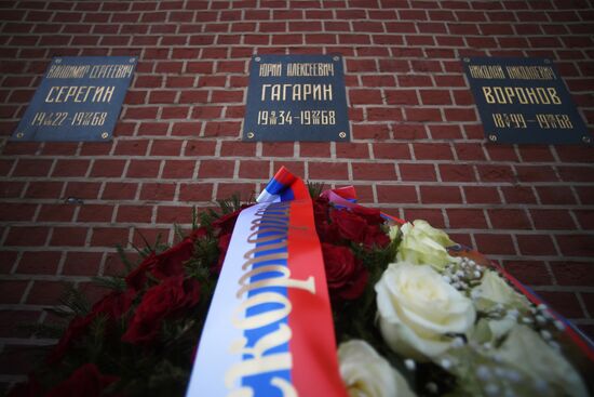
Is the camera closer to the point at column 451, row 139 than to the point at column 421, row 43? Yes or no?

Yes

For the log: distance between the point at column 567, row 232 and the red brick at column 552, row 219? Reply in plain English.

distance from the point at column 567, row 232 to the red brick at column 552, row 219 is roughly 0.09 m

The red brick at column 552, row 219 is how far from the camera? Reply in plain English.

Along the camera's viewing axis, the red brick at column 552, row 219 is 1.78 m out.

